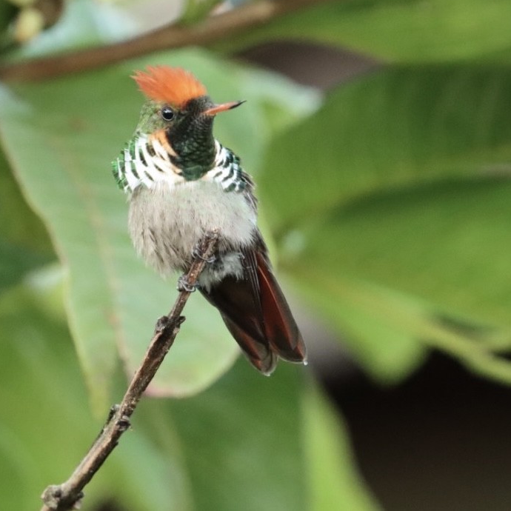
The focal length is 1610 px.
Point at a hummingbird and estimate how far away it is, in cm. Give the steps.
Position in the image: (201, 206)
Opposite edges: (137, 72), (272, 370)
Apparent span = sqrt((272 - 137)**2 + (370 - 72)**2) = 327 px
Physical span ~ 6.8 cm
Depth = focal length * physical span / apparent span = 1610 * 6.8 / 327 = 33.5 cm
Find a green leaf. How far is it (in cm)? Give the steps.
Position in the image: (95, 216)
Opposite edges: (69, 80), (164, 391)
Apparent span = sqrt((164 - 69)**2 + (391 - 80)**2) = 325 px
Physical span ~ 10.1 cm
Depth = focal length * physical span / apparent span = 1610 * 10.1 / 325 = 50.0 cm
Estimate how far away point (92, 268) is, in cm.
47.4
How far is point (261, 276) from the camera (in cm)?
33.7
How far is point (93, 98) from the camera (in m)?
0.605
